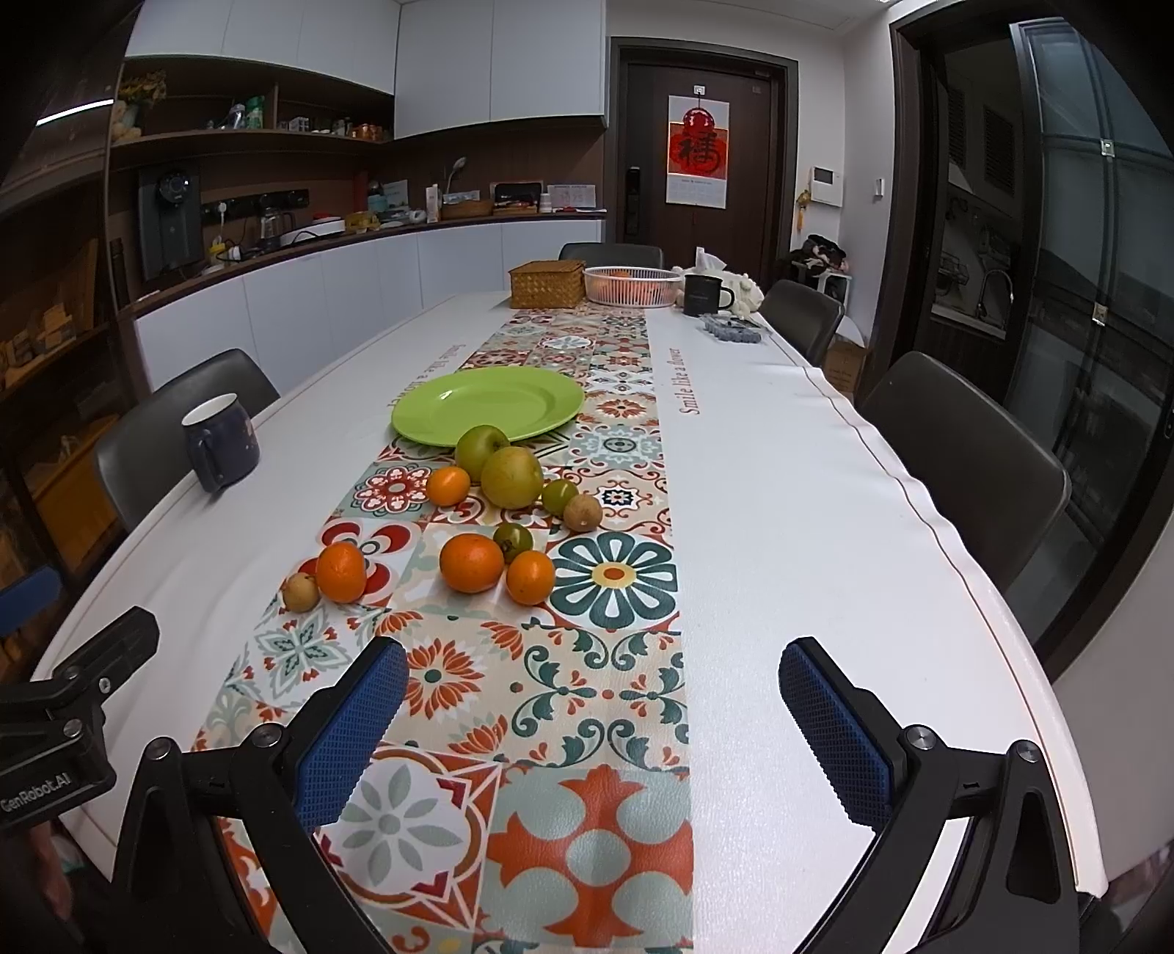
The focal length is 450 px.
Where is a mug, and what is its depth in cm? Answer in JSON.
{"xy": [218, 428], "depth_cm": 36.0}
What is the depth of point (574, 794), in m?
0.186
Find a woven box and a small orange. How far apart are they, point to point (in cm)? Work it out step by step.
Woven box: at (536, 282), depth ≈ 98.2 cm
Small orange: at (470, 558), depth ≈ 27.7 cm
Gap across the image ≈ 56.7 cm
Depth gap = 98.2 - 27.7 = 70.5 cm
Total distance = √(gap across the image² + depth gap²) = √(56.7² + 70.5²) = 90.5 cm
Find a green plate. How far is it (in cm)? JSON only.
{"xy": [527, 402], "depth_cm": 53.0}
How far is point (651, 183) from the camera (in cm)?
201.2
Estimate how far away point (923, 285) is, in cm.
141.1
